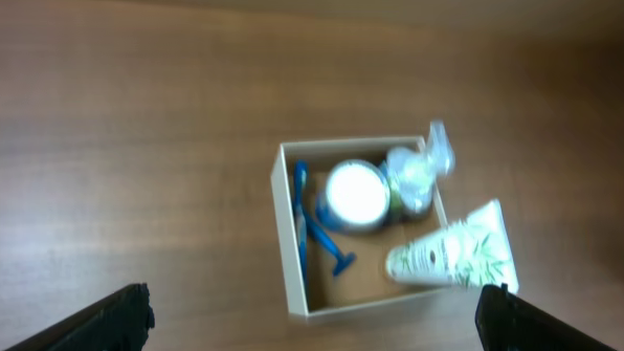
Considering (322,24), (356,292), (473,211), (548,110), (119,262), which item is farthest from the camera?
(548,110)

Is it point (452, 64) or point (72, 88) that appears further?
point (452, 64)

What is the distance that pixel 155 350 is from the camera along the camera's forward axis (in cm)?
37.7

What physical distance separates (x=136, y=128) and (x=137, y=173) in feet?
0.21

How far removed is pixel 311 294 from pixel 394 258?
0.12 metres

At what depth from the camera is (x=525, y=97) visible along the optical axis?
25.53 inches

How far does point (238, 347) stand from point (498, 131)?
54.8 centimetres

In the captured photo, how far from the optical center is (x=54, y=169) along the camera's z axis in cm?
42.0

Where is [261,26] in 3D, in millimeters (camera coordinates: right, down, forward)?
(-84, -246, 566)

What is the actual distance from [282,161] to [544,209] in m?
0.47

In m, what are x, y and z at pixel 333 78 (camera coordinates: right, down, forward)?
(0.036, -0.160, 0.562)

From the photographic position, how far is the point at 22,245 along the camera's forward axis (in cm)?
38.5

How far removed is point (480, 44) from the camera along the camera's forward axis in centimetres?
67.2

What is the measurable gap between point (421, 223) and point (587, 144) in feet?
1.51

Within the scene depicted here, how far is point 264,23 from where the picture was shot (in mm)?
570

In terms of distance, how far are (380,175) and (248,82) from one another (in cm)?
25.3

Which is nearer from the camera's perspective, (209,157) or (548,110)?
(209,157)

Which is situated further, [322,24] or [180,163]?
[322,24]

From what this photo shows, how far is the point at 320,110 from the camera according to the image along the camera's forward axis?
1.756 ft

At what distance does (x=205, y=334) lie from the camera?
39.3cm

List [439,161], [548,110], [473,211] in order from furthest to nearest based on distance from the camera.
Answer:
[548,110], [473,211], [439,161]

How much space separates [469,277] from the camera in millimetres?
312

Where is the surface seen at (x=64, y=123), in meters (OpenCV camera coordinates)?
(-0.321, -0.068, 0.442)
